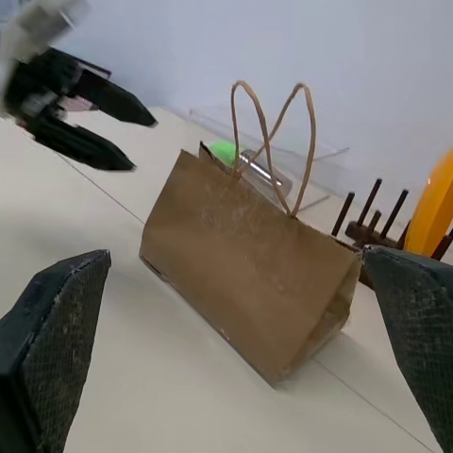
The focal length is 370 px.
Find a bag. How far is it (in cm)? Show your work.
Position in the image: (252, 255)
Edge pixels: (208, 158), (351, 297)
Apparent size = √((351 − 208)² + (297 − 158)²) = 199 px
True size ≈ 16.8 cm
Depth = focal length × true size / apparent size = 370 × 16.8 / 199 = 31.2 cm
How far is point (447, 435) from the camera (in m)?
0.069
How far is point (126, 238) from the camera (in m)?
0.418
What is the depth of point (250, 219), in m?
0.306
